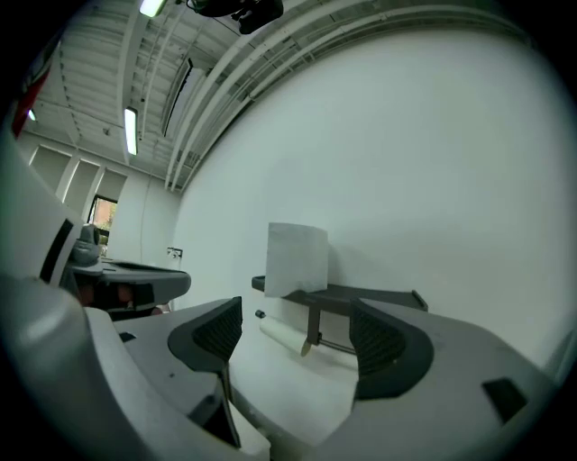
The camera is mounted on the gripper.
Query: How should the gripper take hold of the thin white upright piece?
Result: Close gently on its side edges with light force so it doesn't bend or tip over.
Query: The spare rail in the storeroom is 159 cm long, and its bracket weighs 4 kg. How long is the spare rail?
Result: 159 cm
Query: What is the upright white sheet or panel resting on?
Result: a dark narrow shelf or ledge
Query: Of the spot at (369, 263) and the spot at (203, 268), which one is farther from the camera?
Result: spot at (203, 268)
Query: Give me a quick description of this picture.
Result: A fisheye wrist view of an open gripper with dark ridged fingertips facing a white upright piece on a dark ledge, with a white wall and ceiling pipes behind.
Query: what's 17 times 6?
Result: 102
